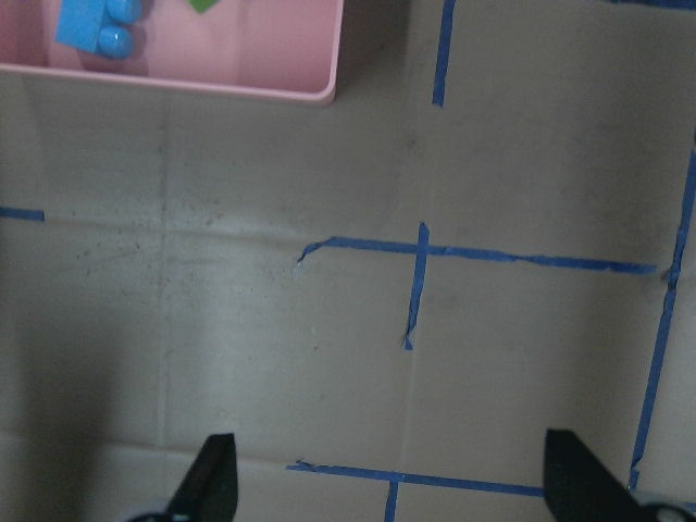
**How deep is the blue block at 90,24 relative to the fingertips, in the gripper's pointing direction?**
0.298 m

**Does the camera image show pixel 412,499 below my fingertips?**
yes

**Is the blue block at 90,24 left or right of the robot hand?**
left

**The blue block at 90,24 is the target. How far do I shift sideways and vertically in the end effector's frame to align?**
0.236 m left, then 0.229 m up

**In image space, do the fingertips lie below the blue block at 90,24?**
yes

